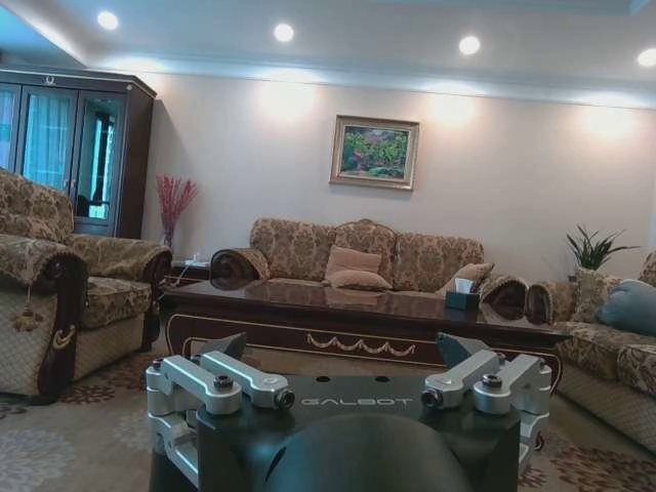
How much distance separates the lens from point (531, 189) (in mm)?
3740

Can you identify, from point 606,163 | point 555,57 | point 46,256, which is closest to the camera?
point 46,256

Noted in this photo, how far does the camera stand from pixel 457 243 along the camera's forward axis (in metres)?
3.49

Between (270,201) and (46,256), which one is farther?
(270,201)

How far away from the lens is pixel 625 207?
12.105ft

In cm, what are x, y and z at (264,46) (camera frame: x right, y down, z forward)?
(-53.2, -186.8, 368.0)

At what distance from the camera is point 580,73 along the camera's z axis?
3.58 m

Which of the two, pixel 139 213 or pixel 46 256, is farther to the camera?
pixel 139 213

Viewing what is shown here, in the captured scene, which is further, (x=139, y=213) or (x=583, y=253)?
(x=139, y=213)

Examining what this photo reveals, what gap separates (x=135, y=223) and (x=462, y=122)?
10.692 feet

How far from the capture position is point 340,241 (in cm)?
356.4

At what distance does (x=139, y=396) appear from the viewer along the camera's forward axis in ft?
5.81

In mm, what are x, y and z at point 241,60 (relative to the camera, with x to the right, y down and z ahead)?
(-793, -1836, 3895)

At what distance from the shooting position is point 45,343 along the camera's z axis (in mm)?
1611

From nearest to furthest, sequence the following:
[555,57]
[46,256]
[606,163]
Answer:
[46,256] < [555,57] < [606,163]

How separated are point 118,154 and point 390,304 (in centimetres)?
288.7

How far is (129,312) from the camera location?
210.6 cm

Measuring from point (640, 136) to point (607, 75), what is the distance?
66.1 centimetres

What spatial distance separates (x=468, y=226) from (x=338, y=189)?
4.189 feet

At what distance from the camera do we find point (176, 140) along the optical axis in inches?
154.70

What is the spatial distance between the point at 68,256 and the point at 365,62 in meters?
3.15

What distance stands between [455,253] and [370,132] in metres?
1.39

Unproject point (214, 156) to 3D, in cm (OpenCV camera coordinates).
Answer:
(-105.2, -90.4, 390.7)
